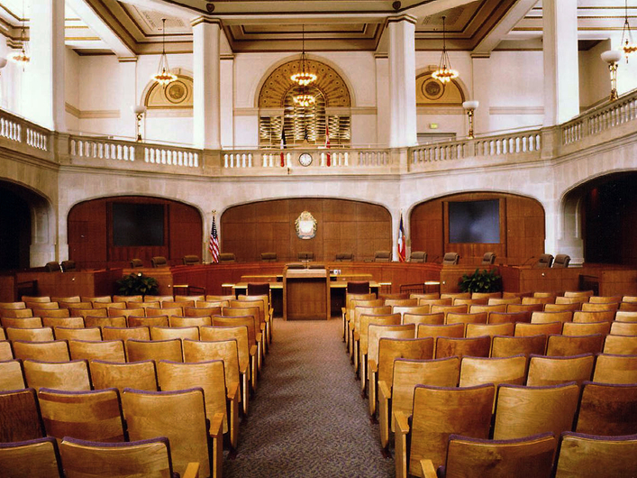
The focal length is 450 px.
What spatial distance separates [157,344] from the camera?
136 inches

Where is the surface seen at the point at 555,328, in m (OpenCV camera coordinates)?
(2.12, 0.80, 4.00)

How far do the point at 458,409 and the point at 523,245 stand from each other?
1152cm

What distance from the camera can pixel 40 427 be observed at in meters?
2.29

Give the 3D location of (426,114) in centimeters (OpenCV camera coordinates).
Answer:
(437, -504, 1804)

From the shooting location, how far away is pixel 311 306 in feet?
29.1

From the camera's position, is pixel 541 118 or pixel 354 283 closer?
pixel 354 283

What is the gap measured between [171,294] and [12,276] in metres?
3.15

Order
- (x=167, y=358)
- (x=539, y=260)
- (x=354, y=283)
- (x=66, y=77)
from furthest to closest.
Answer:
1. (x=66, y=77)
2. (x=539, y=260)
3. (x=354, y=283)
4. (x=167, y=358)

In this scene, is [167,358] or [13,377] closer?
[13,377]

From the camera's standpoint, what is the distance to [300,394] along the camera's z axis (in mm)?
4440

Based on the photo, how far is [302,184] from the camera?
574 inches

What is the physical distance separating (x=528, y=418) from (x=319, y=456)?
4.94ft

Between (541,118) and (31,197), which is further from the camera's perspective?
(541,118)

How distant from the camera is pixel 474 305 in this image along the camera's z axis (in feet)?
19.0

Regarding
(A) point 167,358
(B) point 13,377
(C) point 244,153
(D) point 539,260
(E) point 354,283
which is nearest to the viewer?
(B) point 13,377

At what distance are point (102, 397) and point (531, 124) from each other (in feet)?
63.2

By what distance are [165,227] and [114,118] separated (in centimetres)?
701

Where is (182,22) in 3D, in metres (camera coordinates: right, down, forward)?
(-4.96, -7.89, 16.21)

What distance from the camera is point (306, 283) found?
8.90 m

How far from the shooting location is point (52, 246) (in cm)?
1146

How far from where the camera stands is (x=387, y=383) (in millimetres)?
3458

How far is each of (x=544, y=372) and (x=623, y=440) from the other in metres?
1.23
